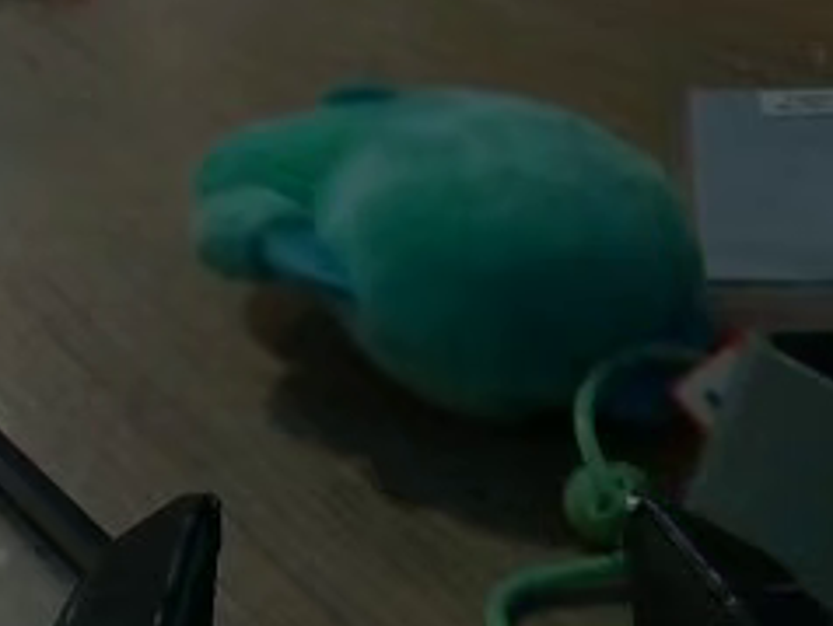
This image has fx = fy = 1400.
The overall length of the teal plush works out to 8.7 cm.
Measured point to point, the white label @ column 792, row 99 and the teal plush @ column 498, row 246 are 14.5 cm apart.
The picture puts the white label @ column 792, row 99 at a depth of 33.2 cm.
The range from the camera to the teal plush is 22.3 cm.
